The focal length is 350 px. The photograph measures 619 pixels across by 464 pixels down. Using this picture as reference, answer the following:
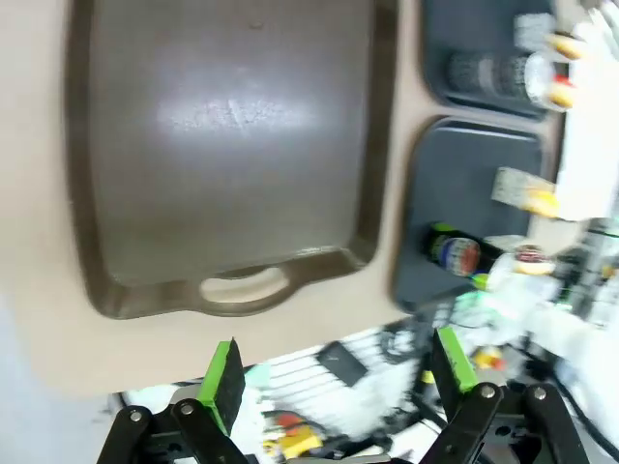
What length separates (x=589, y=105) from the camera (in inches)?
19.82

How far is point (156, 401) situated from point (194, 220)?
1.156 ft

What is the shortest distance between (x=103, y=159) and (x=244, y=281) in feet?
0.562

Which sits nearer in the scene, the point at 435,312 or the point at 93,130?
the point at 93,130

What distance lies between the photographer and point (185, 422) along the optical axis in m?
0.108

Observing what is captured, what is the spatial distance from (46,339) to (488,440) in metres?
0.356

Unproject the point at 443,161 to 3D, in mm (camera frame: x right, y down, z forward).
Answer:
(163, -92, 400)

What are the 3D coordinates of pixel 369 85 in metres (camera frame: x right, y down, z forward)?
(0.059, -0.148, 0.318)

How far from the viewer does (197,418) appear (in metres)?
0.111

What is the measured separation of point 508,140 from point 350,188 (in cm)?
28.6

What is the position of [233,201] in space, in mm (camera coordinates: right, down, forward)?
(-67, -31, 302)

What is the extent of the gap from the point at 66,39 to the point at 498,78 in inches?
15.11

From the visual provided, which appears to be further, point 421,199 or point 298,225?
point 421,199

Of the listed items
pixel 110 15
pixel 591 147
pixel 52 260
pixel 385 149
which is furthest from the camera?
pixel 591 147

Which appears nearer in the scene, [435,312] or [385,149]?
[385,149]

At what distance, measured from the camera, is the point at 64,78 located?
185mm

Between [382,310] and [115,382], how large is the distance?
33.8 cm

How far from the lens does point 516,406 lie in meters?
0.087

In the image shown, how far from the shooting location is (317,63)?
0.289 meters

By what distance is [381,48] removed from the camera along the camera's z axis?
30.2 centimetres

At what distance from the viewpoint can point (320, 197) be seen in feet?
1.117

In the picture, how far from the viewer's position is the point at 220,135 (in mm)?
276

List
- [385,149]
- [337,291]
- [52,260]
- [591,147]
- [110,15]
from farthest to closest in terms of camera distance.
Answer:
[591,147]
[337,291]
[385,149]
[52,260]
[110,15]
